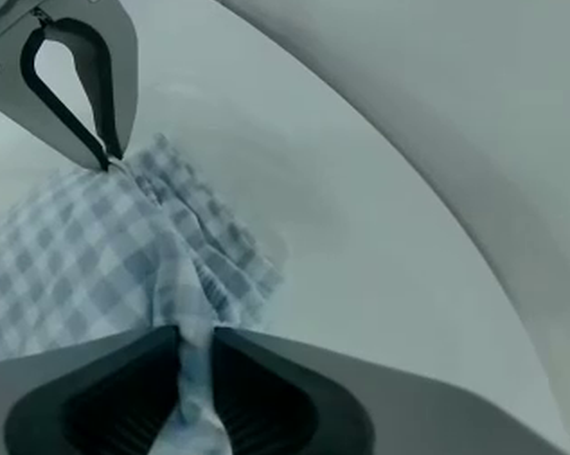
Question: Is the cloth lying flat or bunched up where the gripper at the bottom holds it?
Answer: Bunched up

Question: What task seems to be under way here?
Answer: Two grippers seem to be handling a piece of fabric, perhaps to fold or spread it out.

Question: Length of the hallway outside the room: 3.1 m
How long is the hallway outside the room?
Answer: 3.1 m

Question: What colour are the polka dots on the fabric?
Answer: It has no polka dots; it's checked.

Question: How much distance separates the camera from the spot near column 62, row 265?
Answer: 14.2 cm

